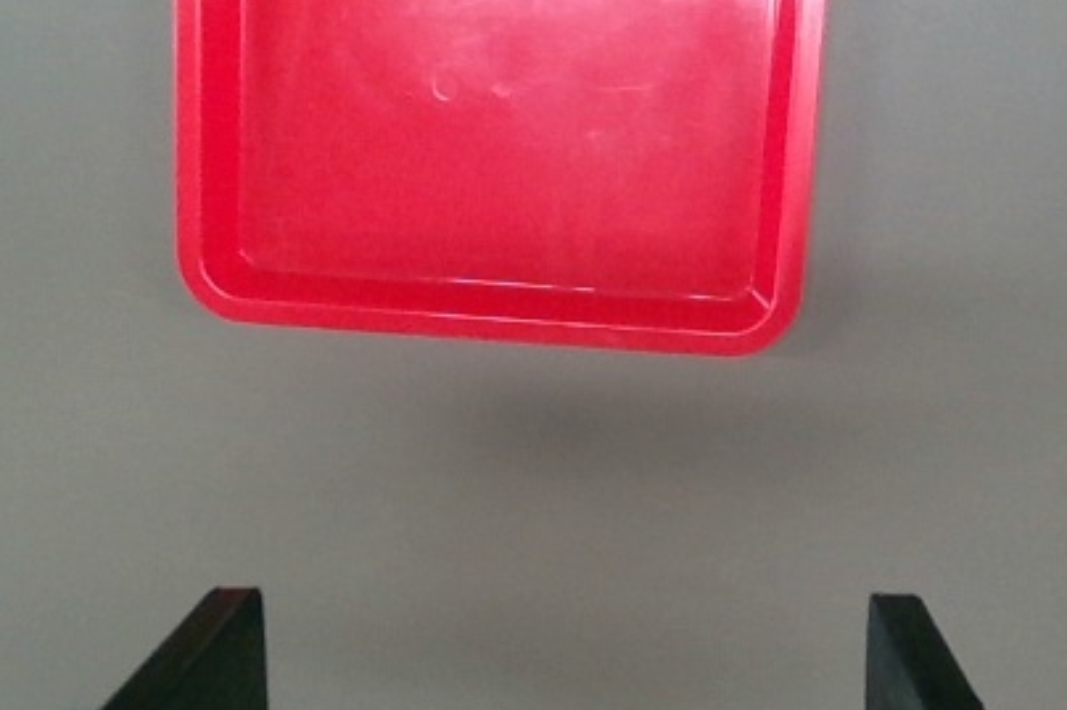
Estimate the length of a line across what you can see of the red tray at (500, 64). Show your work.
True size: about 32.7 cm
Opposite edges: (178, 60), (813, 101)
Size in the image = sqrt((813 - 178)^2 + (101 - 60)^2) = 636 px
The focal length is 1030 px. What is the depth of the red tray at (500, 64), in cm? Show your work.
Distance from the camera = focal length * true size / size in the image = 1030 * 32.7 / 636 = 53.0 cm
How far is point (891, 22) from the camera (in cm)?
54.2
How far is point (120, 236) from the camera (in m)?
0.571
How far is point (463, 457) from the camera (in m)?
0.585
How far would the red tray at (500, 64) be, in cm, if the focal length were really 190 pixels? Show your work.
Distance from the camera = focal length * true size / size in the image = 190 * 32.7 / 636 = 9.8 cm
